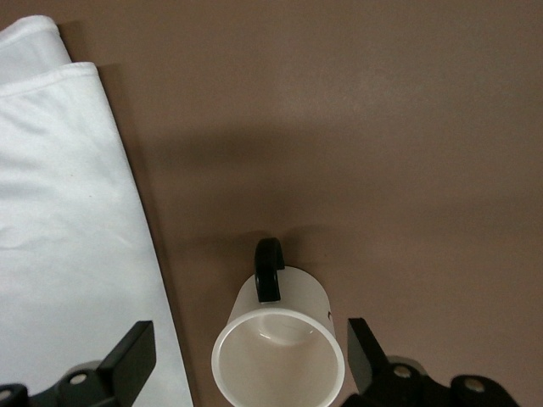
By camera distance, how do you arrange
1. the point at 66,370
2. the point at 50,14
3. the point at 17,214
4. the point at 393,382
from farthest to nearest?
the point at 66,370 → the point at 17,214 → the point at 50,14 → the point at 393,382

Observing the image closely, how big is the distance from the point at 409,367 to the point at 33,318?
1.248 feet

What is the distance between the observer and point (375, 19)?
0.806ft

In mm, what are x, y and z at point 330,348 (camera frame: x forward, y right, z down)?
(268, 47, 118)

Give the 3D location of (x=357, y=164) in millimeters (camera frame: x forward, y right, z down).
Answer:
(273, 70, -33)

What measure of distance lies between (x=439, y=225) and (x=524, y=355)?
153 mm

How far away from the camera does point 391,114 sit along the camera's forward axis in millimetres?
261

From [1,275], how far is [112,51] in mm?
251

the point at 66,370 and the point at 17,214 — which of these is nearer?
the point at 17,214

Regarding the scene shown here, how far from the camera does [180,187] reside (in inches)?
11.48

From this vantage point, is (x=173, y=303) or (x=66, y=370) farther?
(x=66, y=370)

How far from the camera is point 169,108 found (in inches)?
10.85

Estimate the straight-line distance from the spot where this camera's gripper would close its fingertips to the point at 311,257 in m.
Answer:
0.14

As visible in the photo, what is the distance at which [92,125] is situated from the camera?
281 millimetres

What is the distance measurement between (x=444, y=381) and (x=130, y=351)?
314mm

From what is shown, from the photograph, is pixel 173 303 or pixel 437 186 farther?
pixel 173 303

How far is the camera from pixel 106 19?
0.861 ft

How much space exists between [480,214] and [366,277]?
0.11 m

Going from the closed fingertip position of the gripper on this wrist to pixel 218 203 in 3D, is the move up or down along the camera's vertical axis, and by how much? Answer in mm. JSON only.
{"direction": "up", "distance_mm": 61}

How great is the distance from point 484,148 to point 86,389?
29.6 centimetres

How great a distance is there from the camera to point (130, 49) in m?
0.27

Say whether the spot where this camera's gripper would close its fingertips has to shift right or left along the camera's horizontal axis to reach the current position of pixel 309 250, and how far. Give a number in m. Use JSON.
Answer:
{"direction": "right", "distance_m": 0.043}

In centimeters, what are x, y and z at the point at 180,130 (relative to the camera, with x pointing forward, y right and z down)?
(27.9, -7.9, -6.4)

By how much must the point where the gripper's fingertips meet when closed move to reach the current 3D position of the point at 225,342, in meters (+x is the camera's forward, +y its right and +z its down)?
(0.083, -0.026, 0.044)

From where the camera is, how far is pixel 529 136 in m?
0.26

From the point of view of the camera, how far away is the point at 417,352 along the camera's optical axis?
31.0cm

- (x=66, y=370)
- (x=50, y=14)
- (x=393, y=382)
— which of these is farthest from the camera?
(x=66, y=370)
